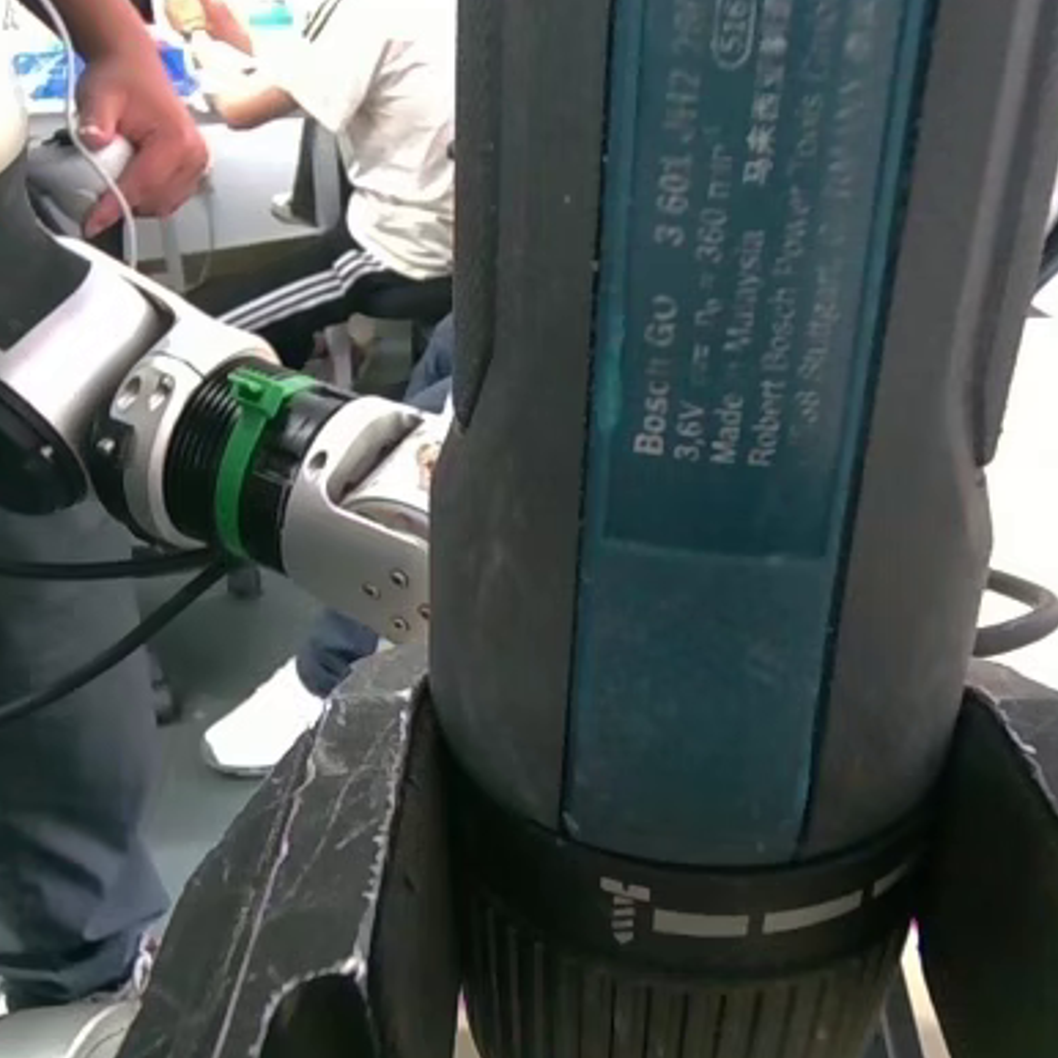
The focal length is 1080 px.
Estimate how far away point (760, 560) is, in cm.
6.2
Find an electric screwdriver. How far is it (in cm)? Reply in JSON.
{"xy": [755, 157], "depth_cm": 5.6}
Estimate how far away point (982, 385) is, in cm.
6.2
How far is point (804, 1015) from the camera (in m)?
0.078
